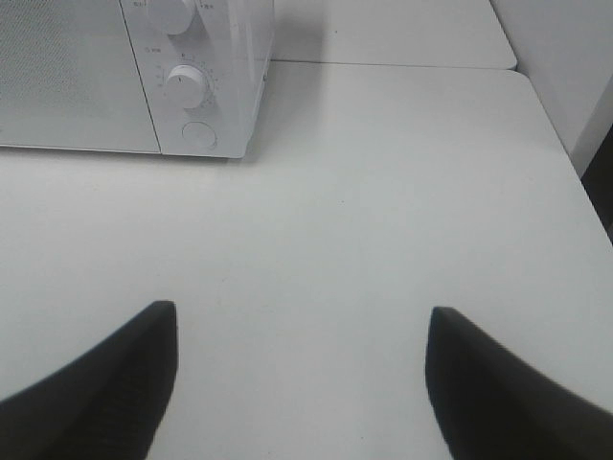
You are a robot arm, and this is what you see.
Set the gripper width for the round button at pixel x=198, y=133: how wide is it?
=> Roughly 34 millimeters.
